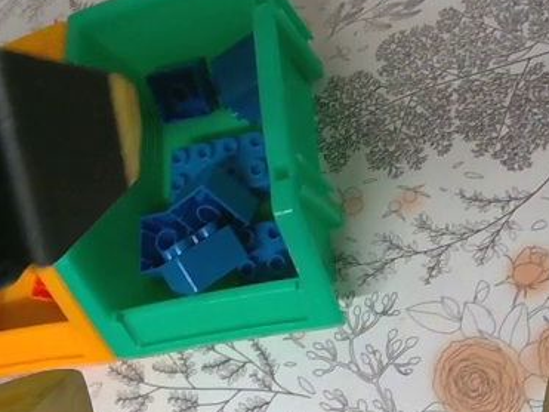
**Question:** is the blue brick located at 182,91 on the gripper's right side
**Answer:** No

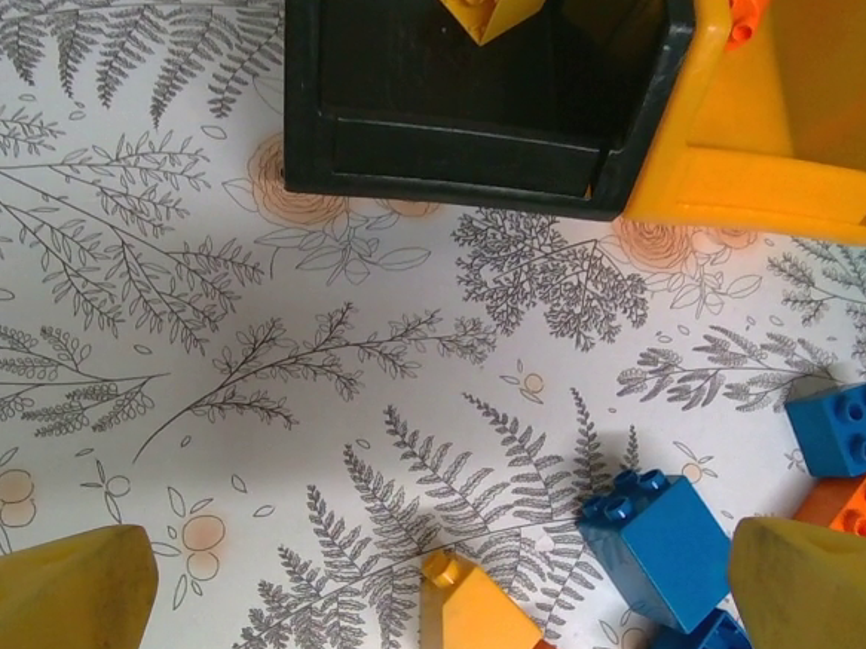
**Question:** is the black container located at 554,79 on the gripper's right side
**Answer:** Yes

